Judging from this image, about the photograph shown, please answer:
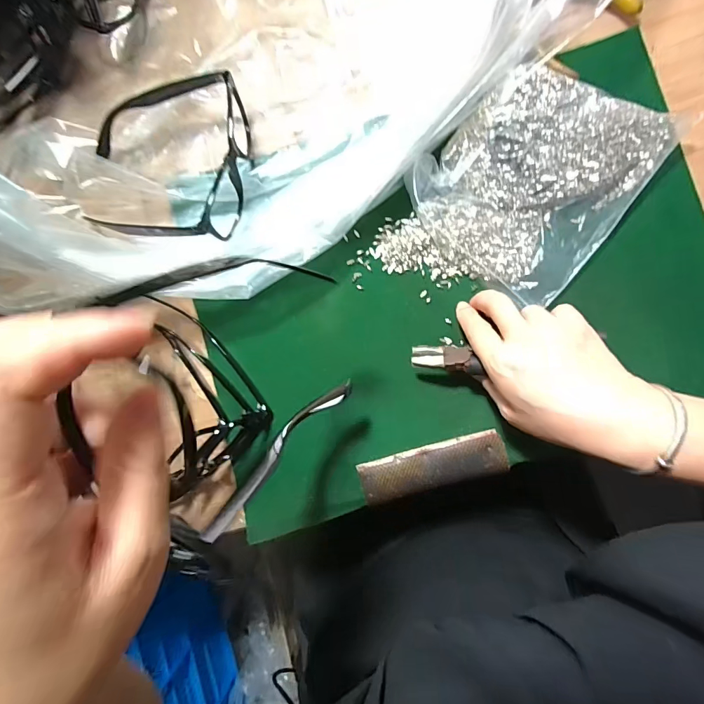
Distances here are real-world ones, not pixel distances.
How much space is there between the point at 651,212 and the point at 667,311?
0.08m

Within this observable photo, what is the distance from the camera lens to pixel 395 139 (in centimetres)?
31.0

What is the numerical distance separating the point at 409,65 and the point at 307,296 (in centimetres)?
20.7

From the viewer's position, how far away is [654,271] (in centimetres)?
30.8

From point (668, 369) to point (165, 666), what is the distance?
0.77 metres

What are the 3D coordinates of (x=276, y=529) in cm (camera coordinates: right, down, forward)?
(-6.3, 14.8, 32.5)

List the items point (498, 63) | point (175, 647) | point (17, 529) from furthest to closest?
point (175, 647) → point (498, 63) → point (17, 529)

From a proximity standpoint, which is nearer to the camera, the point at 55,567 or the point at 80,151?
the point at 55,567

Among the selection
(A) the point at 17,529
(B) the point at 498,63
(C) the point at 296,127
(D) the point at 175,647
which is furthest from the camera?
(D) the point at 175,647

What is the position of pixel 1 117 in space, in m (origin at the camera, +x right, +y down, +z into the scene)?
(-0.344, -0.230, 0.383)

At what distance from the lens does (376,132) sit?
1.046 ft

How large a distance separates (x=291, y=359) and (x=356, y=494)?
0.13m

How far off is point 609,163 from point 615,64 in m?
0.10

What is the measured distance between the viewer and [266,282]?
306 mm

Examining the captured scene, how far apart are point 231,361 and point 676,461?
1.034 ft

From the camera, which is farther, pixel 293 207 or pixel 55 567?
pixel 293 207

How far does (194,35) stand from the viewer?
0.36 m

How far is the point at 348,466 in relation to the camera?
32.8cm

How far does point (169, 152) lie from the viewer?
366mm

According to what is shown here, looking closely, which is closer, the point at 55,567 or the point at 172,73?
the point at 55,567

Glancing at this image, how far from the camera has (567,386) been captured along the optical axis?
0.24 meters

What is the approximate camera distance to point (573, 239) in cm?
31.5

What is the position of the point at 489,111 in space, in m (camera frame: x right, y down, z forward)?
(0.106, -0.185, 0.301)
